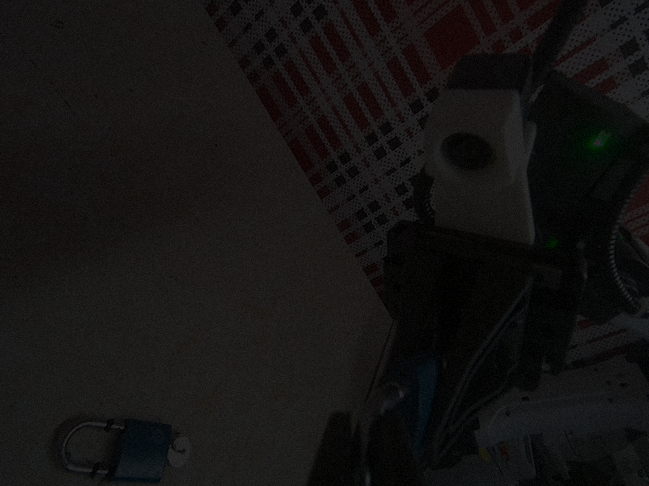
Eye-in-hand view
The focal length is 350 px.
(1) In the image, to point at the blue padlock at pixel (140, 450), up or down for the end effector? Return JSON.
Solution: {"result": "down"}
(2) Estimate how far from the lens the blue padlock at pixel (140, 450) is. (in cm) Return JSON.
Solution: {"result_cm": 25.9}
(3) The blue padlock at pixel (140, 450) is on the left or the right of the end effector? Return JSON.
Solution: {"result": "left"}
